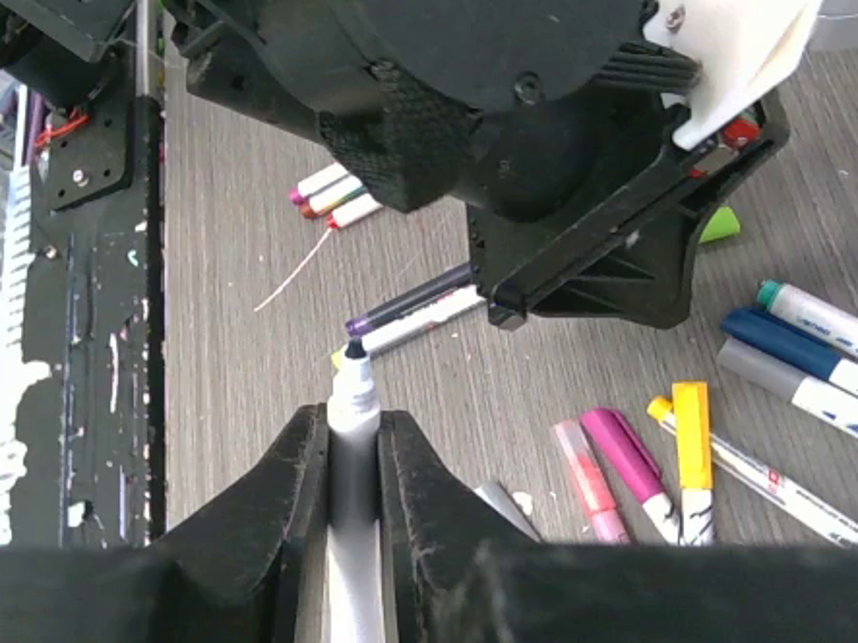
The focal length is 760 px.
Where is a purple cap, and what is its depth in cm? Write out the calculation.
Pixel: (611, 430)
Opposite edges: (594, 409), (656, 494)
Span in pixels = √((656 - 594)² + (494 - 409)²) = 105 px
Real span ≈ 4.0 cm
Distance from the camera = focal length × real span / span in pixels = 760 × 4.0 / 105 = 29.0 cm
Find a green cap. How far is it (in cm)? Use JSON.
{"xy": [727, 229], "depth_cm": 30.6}
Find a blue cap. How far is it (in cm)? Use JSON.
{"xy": [752, 326], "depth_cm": 29.0}
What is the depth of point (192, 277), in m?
0.444
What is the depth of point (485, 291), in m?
0.238
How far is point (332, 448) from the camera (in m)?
0.132
